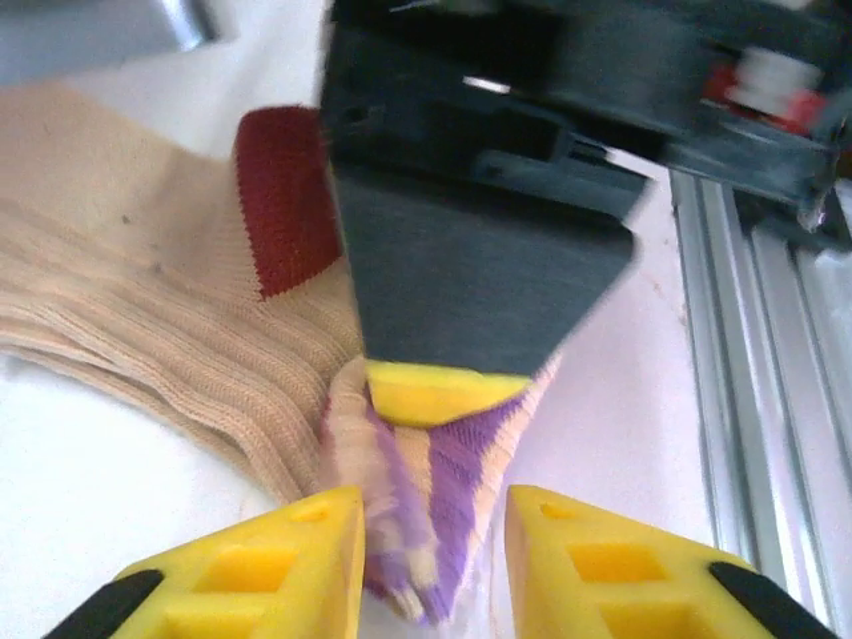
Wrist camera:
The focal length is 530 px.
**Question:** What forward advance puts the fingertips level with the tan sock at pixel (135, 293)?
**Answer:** 5.8 centimeters

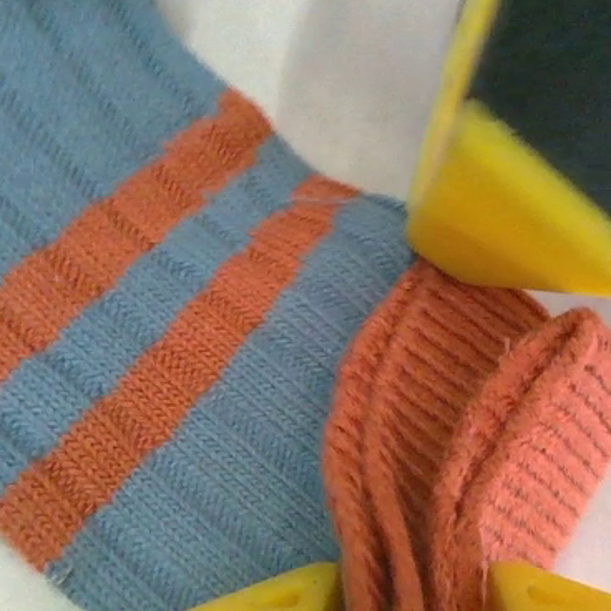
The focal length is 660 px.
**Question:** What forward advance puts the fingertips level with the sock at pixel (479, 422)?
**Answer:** 1.3 centimeters

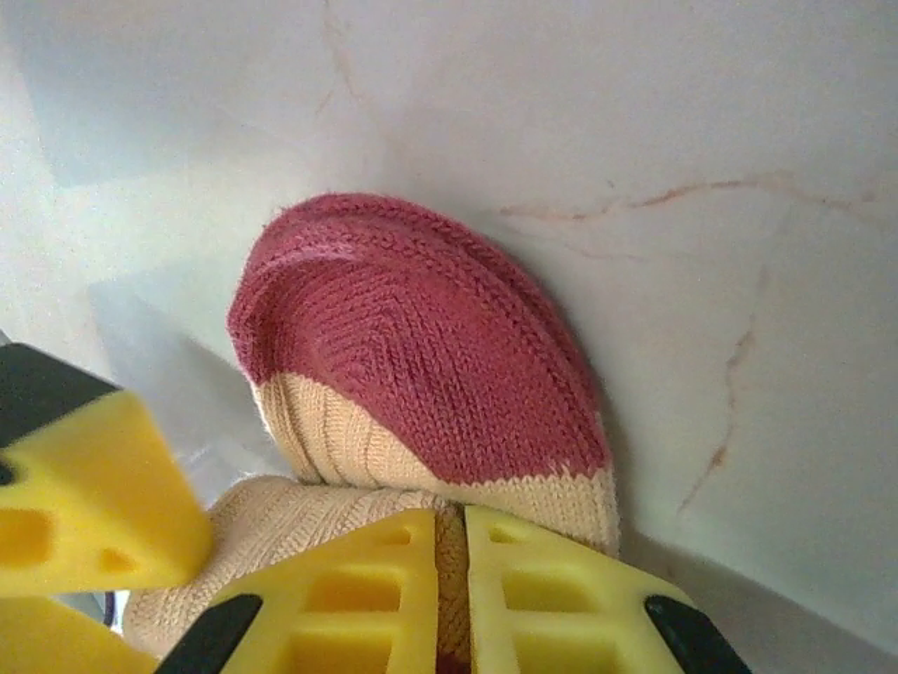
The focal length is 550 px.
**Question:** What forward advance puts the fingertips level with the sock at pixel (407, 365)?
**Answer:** 0.7 centimeters

